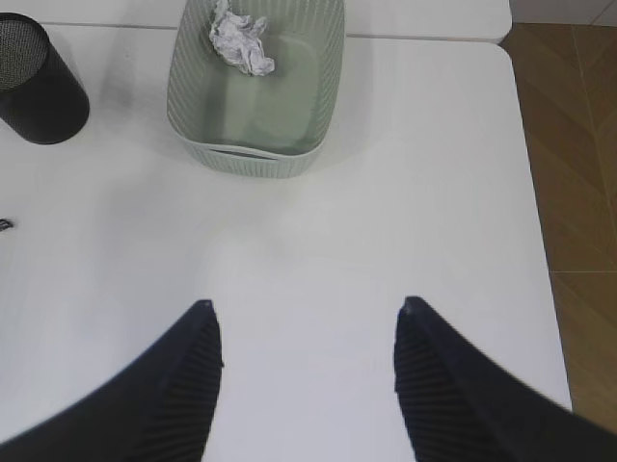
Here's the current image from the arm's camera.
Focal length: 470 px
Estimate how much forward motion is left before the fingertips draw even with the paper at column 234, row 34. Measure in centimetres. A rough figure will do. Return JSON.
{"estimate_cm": 42}
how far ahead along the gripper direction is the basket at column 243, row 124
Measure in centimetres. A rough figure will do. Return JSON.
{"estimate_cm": 42}
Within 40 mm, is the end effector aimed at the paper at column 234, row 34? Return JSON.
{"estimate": false}
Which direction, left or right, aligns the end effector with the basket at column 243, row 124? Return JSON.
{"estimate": "left"}
